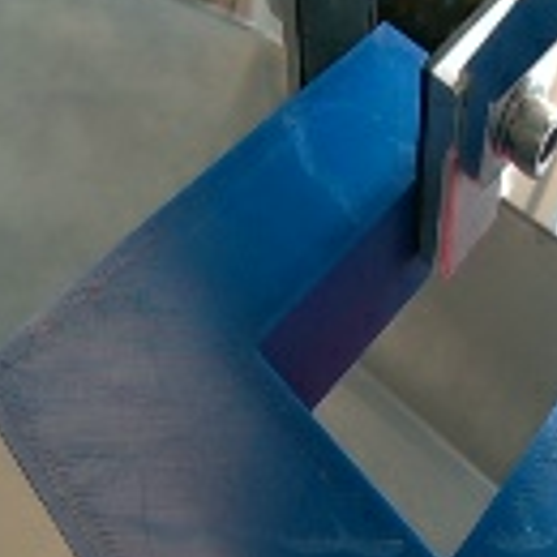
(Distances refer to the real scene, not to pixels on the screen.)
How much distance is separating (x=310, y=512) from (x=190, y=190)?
54 millimetres

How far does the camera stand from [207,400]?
10.6 cm

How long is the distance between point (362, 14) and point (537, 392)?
39.6 centimetres

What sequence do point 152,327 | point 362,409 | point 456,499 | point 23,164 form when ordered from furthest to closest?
point 362,409
point 456,499
point 23,164
point 152,327

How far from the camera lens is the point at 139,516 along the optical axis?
0.10 meters

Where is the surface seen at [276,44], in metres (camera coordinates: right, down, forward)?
(0.000, -0.165, 0.639)

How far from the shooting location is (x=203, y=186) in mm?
129

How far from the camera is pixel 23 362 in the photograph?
11.3 cm

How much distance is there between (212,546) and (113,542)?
14 millimetres

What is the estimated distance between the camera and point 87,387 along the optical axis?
0.358 ft

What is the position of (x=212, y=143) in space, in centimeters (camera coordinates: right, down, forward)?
(-5.0, -7.8, 52.8)

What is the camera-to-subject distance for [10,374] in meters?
0.11

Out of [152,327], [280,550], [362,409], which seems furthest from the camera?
[362,409]

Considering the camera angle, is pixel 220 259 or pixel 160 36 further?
pixel 160 36

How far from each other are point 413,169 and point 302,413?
0.146 ft

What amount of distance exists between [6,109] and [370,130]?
31.0 centimetres

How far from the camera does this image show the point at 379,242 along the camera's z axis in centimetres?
12.4

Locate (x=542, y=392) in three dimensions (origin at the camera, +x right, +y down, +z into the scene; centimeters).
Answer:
(19.9, 6.4, 48.3)

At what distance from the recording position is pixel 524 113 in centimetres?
11.4

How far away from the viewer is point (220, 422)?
0.10 metres

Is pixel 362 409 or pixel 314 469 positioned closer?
pixel 314 469

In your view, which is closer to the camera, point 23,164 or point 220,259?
point 220,259

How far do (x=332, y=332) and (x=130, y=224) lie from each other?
13.11 inches
